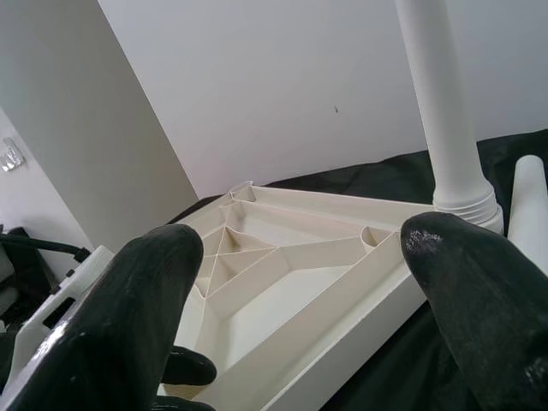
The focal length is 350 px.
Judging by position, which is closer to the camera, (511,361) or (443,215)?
(511,361)

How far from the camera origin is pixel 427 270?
0.085 meters

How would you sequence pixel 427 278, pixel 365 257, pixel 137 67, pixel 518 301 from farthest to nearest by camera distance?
pixel 137 67, pixel 365 257, pixel 427 278, pixel 518 301

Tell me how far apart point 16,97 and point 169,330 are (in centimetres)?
110.8

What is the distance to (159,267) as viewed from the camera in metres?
0.073

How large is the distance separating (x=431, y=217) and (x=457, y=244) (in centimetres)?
1.9

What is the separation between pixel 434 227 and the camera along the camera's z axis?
0.280 ft

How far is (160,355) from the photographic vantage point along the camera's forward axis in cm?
7.2

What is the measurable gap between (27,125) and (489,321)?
113.4 cm

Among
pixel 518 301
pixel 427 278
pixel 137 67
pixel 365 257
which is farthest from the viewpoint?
pixel 137 67

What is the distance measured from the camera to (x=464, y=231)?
7.7 centimetres

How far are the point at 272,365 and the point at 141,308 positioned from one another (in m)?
0.161

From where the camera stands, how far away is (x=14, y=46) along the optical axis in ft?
2.973

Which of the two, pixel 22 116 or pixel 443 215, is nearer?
pixel 443 215

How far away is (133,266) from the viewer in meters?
0.070

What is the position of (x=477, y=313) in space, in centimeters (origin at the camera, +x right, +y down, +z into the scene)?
(4.1, 2.3, 6.9)

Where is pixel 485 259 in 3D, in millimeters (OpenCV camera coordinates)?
(41, 11, 67)

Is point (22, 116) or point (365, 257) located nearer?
point (365, 257)

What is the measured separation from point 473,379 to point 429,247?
2.9 centimetres

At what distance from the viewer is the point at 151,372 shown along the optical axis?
68 mm

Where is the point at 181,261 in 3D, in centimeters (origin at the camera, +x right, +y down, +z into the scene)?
(-2.3, 1.5, 8.4)

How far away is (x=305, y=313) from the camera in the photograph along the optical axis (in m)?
0.215
